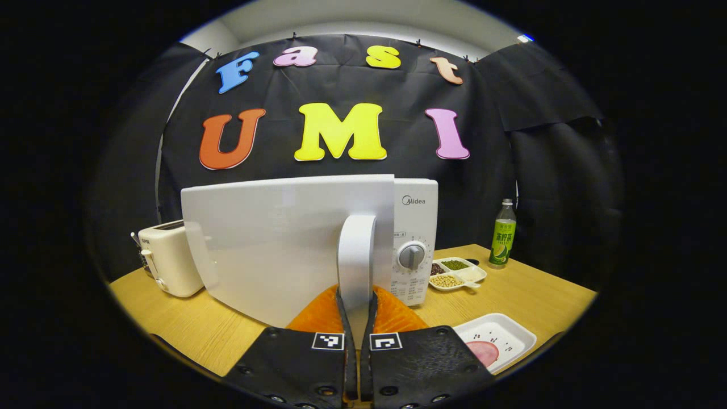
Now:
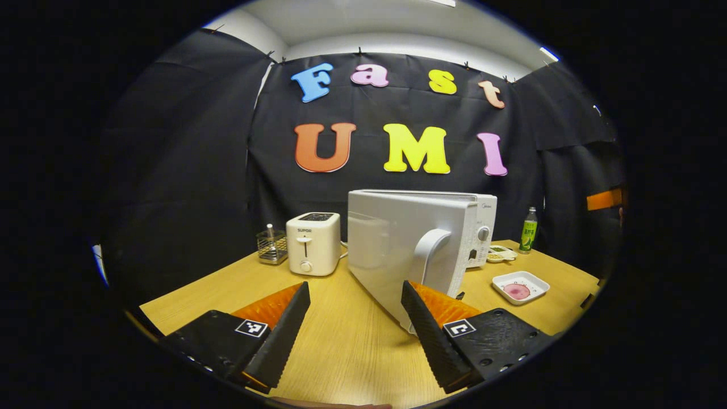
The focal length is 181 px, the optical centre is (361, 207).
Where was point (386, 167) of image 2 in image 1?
[297, 155]
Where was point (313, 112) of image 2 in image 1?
[226, 102]
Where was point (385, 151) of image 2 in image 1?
[298, 136]
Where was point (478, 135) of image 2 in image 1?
[427, 111]
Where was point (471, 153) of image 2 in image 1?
[417, 133]
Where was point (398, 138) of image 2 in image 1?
[316, 119]
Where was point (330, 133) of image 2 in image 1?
[237, 123]
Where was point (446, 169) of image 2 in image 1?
[381, 154]
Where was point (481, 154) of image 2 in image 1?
[432, 133]
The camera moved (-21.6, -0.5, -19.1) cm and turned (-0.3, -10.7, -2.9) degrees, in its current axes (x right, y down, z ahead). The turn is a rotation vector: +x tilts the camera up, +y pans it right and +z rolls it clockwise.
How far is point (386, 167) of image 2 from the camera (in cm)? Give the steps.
In image 1: (297, 155)
Lens distortion: too large to triangulate
Depth ≈ 79.9 cm
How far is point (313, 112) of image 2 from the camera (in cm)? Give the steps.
In image 1: (226, 102)
Lens distortion: too large to triangulate
Depth ≈ 77.0 cm
